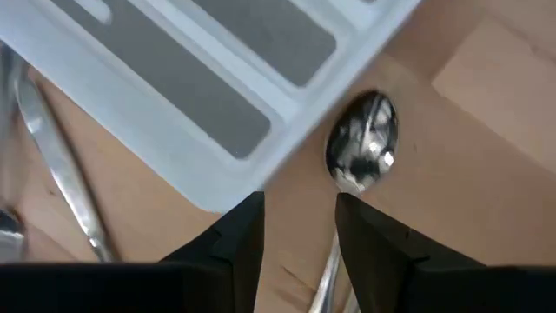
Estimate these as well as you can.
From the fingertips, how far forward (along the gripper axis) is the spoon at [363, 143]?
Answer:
2.4 in.
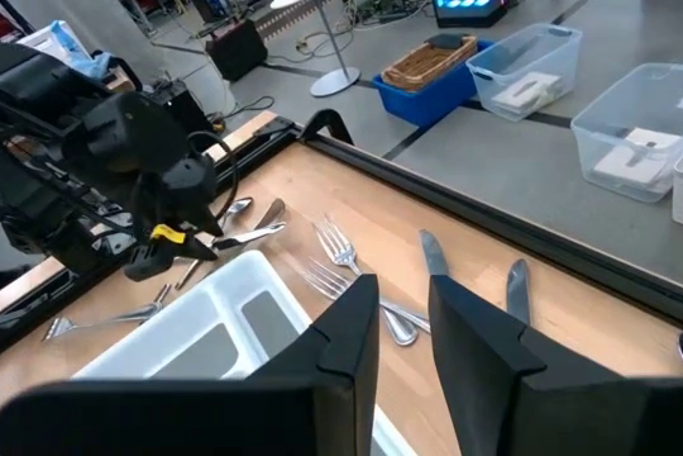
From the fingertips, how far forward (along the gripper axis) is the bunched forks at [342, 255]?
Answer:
12.8 in.
